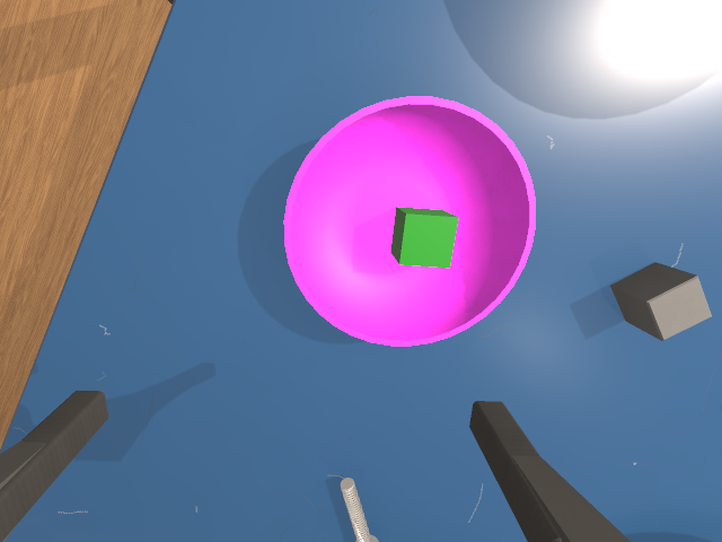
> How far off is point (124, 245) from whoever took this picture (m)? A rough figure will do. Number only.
0.19
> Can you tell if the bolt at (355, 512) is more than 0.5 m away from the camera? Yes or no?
No
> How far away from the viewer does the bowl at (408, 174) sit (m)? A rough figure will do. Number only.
0.20
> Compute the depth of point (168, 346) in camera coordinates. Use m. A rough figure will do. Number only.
0.21
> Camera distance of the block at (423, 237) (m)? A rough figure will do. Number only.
0.18
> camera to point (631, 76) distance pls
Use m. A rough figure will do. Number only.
0.20
